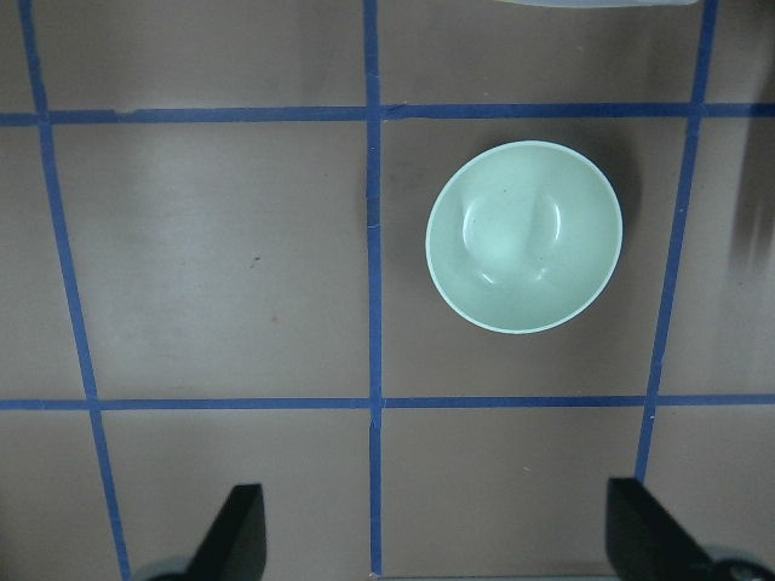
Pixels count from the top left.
Operator: to point at the green bowl near (x=523, y=239) how must the gripper move in left right and up down
Robot: The offset is 0.091 meters to the right and 0.067 meters up.
Operator: how much further forward from the gripper tips to the green bowl near (x=523, y=239)
Robot: The green bowl near (x=523, y=239): 0.286 meters.
